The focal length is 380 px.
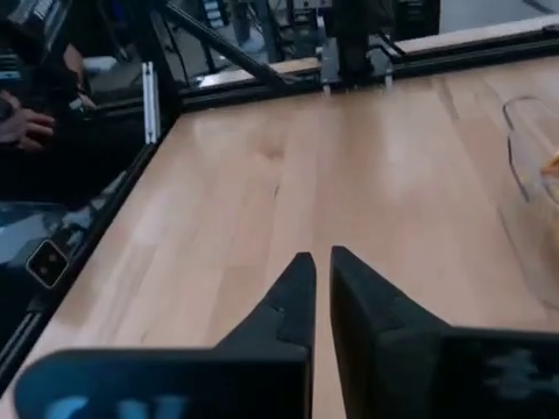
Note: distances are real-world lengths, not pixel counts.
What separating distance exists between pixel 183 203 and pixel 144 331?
0.191 metres

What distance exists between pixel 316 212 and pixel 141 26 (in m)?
0.462

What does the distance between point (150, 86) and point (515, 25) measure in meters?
0.674

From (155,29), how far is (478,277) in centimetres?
61.6

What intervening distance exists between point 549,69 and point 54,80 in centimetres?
84.3

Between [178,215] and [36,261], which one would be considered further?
[178,215]

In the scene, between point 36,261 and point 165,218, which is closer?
point 36,261

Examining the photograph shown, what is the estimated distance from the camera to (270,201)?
18.05 inches

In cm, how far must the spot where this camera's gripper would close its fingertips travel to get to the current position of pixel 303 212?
32.2

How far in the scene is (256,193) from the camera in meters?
0.477

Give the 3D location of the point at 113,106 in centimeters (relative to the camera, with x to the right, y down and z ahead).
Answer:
(-33.6, -20.9, 75.4)

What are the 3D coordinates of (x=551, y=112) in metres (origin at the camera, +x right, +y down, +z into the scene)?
(0.344, -0.123, 0.476)

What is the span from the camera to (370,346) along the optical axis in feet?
0.223

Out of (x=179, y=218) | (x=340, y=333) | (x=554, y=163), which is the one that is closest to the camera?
(x=340, y=333)

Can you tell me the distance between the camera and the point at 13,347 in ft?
1.187

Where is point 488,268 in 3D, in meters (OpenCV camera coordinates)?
(0.180, 0.051, 0.324)

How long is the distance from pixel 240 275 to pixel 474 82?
0.469 metres

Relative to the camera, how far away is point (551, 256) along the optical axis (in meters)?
0.319

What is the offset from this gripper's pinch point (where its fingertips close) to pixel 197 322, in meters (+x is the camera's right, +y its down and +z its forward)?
(-0.085, 0.085, 0.234)

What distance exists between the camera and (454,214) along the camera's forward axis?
379mm

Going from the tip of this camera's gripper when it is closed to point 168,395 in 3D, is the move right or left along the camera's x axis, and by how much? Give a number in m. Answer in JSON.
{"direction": "left", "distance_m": 0.020}

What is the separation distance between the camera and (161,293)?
0.380 meters

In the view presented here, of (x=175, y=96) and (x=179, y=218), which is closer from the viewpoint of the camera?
(x=179, y=218)

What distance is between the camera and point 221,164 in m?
0.549

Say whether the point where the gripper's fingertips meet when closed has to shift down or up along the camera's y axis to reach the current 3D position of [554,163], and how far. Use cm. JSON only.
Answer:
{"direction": "up", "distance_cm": 5.9}

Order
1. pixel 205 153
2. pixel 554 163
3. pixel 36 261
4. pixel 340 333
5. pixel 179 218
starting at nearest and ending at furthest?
pixel 340 333 < pixel 554 163 < pixel 36 261 < pixel 179 218 < pixel 205 153

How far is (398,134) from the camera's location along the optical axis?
51.2 cm
